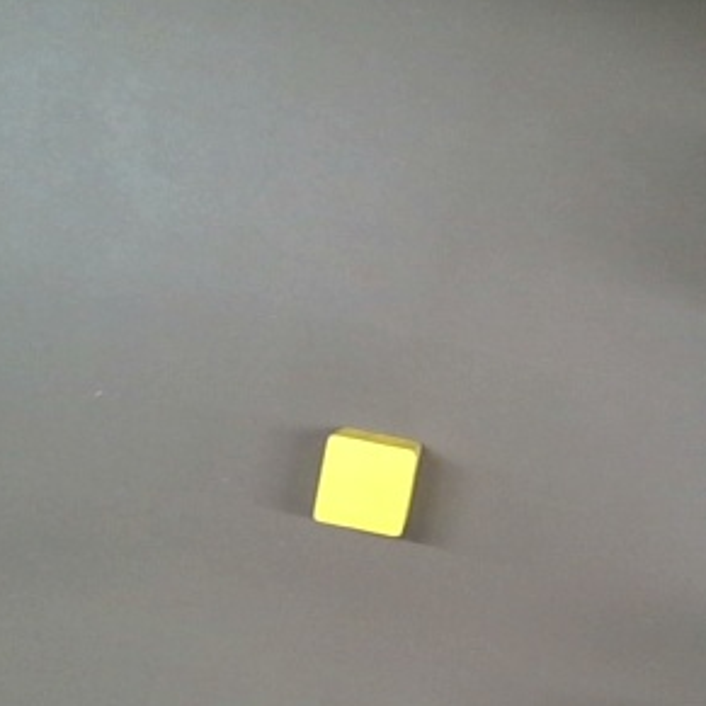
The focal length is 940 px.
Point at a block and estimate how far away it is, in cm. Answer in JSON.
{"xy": [367, 484], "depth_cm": 51.8}
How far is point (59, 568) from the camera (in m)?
0.580
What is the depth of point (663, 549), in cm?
57.0
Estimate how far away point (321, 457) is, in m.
0.569
